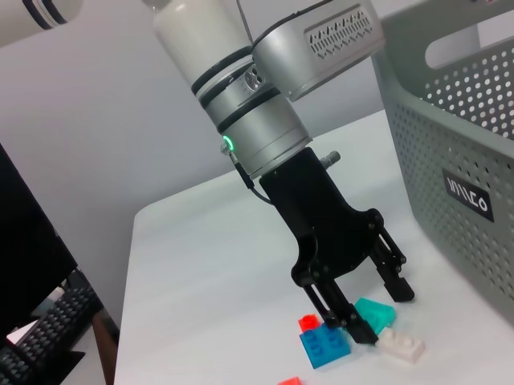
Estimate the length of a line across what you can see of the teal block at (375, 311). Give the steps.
Physical size ≈ 3.3 cm
Edges: (364, 298), (390, 327)
Apparent size = √((390 - 364)² + (327 - 298)²) = 39 px
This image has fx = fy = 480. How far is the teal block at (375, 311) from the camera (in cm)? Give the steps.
Distance = focal length · physical size / apparent size = 480 · 3.3 / 39 = 40.6 cm
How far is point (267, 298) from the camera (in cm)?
48.2
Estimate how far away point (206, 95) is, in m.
0.340
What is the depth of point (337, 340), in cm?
38.6
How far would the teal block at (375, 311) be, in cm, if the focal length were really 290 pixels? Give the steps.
Distance = focal length · physical size / apparent size = 290 · 3.3 / 39 = 24.5 cm
